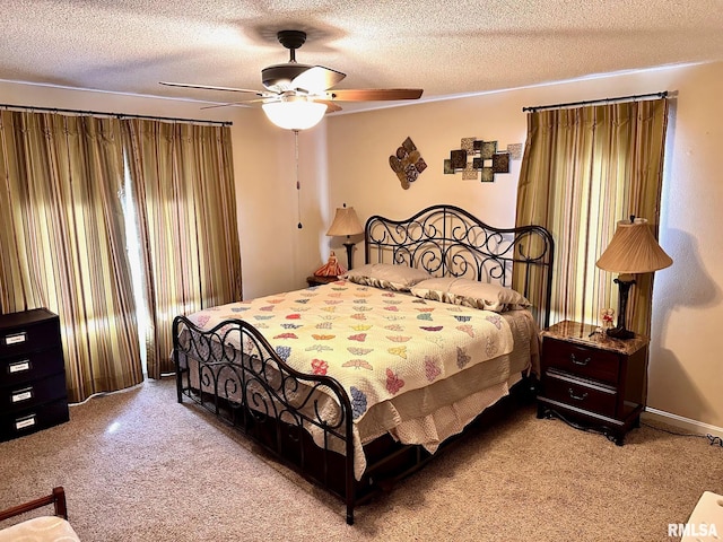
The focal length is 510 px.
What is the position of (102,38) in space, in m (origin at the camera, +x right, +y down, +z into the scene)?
(-1.27, -1.14, 2.48)

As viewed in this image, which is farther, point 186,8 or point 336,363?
point 336,363

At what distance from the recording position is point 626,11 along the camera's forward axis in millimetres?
2109

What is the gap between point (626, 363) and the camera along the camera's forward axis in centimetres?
314

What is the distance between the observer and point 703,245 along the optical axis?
323cm

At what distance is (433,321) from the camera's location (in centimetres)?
346

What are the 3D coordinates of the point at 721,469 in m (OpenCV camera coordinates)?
(2.11, 1.16, 2.96)

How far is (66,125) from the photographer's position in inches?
148

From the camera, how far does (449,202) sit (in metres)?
4.50

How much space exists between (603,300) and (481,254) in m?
1.05

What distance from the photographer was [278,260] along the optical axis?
211 inches

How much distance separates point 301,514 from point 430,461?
0.86 m

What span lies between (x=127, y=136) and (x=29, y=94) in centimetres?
69

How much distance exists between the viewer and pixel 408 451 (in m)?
2.84

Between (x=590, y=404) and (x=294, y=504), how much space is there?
1.99m

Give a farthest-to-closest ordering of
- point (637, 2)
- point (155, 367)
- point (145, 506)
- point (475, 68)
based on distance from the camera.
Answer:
point (155, 367) > point (475, 68) > point (145, 506) > point (637, 2)

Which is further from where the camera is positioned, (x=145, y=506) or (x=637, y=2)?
(x=145, y=506)

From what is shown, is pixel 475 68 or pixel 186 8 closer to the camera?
pixel 186 8

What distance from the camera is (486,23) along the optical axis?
227cm

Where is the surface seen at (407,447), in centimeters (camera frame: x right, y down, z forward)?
(25, 98, 280)

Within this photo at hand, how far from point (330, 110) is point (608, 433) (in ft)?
8.89

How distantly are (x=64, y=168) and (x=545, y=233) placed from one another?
3.64m

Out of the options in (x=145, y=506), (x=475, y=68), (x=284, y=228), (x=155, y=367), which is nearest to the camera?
(x=145, y=506)
